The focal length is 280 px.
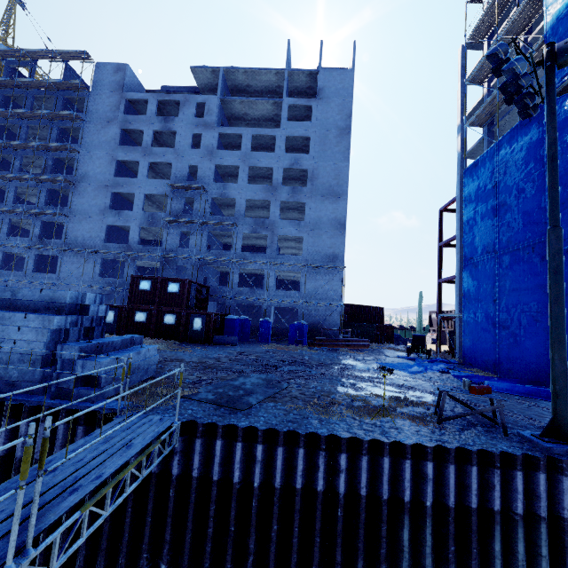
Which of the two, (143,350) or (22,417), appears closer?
(22,417)

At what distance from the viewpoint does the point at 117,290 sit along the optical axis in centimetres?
3209

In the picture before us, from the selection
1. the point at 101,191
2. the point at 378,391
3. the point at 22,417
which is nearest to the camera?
the point at 22,417

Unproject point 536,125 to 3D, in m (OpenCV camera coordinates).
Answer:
(14.66, -9.20, 16.48)

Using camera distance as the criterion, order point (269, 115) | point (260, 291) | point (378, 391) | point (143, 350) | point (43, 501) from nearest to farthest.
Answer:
point (43, 501) < point (143, 350) < point (378, 391) < point (260, 291) < point (269, 115)

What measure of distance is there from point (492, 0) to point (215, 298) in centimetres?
3452

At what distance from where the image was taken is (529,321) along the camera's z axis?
15992 millimetres

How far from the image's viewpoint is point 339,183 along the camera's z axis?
106ft

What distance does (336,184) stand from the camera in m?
32.3

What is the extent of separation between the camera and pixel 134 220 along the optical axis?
32969 mm

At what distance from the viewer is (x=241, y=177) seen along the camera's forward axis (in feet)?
108

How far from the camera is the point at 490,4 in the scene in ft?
72.7

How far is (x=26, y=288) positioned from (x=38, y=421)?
13.7 feet

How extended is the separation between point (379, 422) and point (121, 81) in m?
45.8

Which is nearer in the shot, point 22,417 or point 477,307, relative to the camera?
point 22,417

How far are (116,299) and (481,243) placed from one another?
39577mm

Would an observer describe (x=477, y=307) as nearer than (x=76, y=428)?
No

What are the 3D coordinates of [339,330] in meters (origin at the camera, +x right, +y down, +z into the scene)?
(5.49, 4.61, 28.12)

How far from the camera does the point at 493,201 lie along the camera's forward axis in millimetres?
19812

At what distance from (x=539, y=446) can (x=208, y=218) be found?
31.8 meters

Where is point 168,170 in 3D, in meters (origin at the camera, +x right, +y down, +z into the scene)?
(-15.00, -14.66, 36.78)

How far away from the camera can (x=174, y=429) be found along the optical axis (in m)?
6.70

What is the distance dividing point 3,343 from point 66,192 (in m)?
36.6
